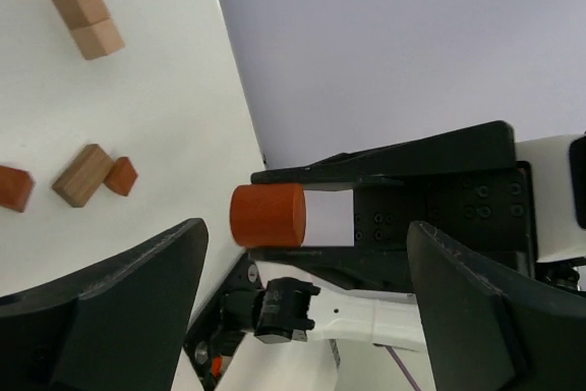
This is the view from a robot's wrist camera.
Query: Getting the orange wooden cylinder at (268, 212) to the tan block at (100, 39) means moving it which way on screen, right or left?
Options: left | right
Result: left
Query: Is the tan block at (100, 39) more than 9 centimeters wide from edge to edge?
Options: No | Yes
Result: No
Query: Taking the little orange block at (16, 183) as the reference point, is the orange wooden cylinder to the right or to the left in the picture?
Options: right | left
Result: right
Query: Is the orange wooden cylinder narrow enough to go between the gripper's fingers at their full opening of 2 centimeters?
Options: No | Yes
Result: No
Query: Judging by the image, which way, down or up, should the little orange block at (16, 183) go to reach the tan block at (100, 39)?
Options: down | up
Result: up
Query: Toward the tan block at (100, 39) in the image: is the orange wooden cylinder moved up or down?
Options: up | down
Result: up
